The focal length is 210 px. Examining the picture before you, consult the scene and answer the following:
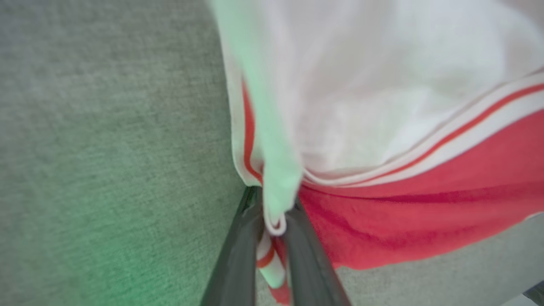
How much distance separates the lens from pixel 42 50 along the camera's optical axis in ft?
0.169

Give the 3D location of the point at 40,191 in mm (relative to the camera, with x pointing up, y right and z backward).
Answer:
(-14, -66, -57)

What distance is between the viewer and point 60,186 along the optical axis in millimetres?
60

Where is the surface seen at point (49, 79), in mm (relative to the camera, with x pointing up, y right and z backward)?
(17, -59, -54)

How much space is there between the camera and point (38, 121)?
55mm

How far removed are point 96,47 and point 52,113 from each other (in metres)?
0.022

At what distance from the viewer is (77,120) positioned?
0.194ft

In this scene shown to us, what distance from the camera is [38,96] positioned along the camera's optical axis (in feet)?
0.176

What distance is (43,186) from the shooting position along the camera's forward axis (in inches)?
2.25

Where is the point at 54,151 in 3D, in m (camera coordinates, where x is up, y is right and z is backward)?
(-0.002, -0.062, -0.058)

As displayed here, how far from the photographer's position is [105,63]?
0.059 m

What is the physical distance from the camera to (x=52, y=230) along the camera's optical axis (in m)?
0.060

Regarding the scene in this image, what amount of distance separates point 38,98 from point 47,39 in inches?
0.62

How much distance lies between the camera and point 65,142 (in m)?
0.059
